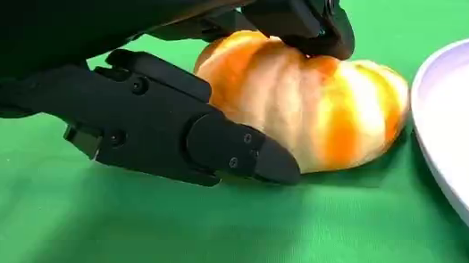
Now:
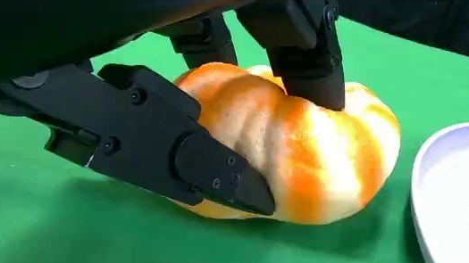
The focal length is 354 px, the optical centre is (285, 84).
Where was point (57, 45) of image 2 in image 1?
on the gripper
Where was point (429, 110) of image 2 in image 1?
[425, 36]
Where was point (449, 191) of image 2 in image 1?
[453, 108]
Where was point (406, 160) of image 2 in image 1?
hidden
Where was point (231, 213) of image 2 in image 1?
hidden
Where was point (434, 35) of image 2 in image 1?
out of view
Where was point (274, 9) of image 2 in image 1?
on the gripper
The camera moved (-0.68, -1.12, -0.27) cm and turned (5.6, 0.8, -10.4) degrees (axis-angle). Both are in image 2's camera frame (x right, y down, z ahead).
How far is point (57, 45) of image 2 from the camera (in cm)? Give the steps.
In image 1: it moves with the camera, so can't triangulate
Estimated depth ≈ 5.6 cm
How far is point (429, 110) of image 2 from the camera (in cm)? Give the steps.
In image 1: (425, 36)
Lens distortion: small
With the camera's turn undone = (425, 36) rotated by (-5.6, -0.8, 10.4) degrees = (422, 96)
Shift in y = 96 - 110 = -14 px
Pixels from centre = 96 - 84 = 12 px
Depth = (focal length × move down - pixels from centre × move ahead) / shift = (354 × (-1.12) - 12 × (-0.27)) / (-14) = (-396.48 - (-3.24)) / (-14) = -393.24 / (-14) = 28.1 cm
